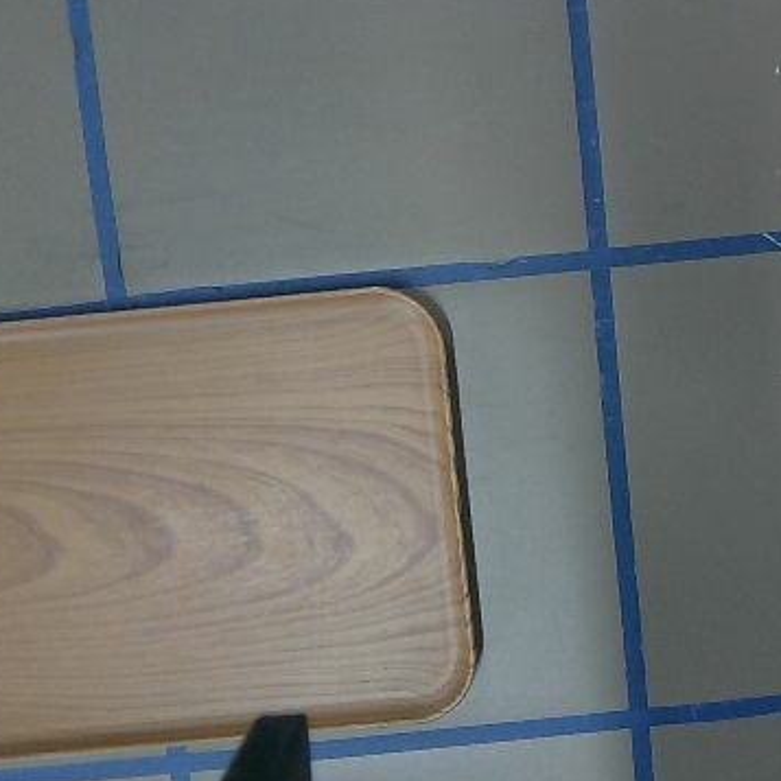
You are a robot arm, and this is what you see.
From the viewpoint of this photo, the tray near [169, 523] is 20.5 inches away.
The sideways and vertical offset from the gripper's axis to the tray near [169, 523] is 7.9 inches to the left and 2.4 inches down.
